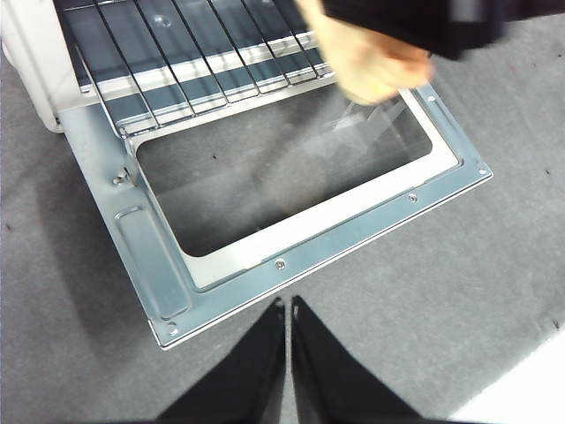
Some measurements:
* **the bread near (371, 62) lateral position vs fingertips:** 4.1 centimetres to the right
* **the bread near (371, 62) distance along gripper axis:** 10.0 centimetres
* **Vertical direction from the tool axis to the bread near (371, 62) in wrist view:** up
